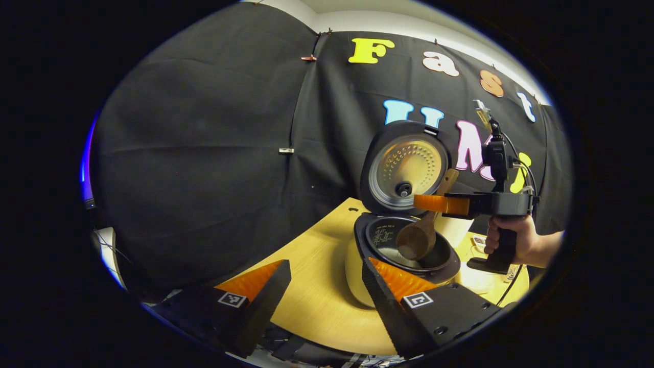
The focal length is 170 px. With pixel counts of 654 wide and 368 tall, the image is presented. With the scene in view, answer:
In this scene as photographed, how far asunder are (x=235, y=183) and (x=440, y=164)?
2.551 feet

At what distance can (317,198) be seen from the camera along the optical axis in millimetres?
1016

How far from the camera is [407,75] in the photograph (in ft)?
2.057

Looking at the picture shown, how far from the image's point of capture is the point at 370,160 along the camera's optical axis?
0.330 meters

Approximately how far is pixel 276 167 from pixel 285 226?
458mm

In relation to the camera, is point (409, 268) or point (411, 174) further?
point (411, 174)

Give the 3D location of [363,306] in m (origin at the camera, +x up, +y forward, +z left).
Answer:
(-0.287, 0.255, -0.076)

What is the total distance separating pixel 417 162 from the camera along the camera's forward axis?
335 mm

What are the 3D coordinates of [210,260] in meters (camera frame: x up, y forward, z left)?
(-0.413, 0.585, 0.589)

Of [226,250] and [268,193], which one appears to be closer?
[226,250]

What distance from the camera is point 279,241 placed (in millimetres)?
1035

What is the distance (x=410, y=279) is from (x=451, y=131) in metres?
0.890

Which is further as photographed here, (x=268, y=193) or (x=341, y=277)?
(x=268, y=193)

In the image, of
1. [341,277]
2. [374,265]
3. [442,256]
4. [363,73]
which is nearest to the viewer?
[374,265]

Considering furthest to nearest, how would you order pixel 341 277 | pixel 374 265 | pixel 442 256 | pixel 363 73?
pixel 363 73 → pixel 341 277 → pixel 442 256 → pixel 374 265

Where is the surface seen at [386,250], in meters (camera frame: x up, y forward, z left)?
(-0.193, 0.398, -0.161)

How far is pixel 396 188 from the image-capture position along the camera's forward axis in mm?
377

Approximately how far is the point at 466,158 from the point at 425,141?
61.1cm

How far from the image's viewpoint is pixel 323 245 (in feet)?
1.556

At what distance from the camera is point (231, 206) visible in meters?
0.675

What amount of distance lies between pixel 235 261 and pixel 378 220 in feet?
2.765

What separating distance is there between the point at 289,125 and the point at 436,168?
80.6 cm

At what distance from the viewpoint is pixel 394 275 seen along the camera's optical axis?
0.101 metres
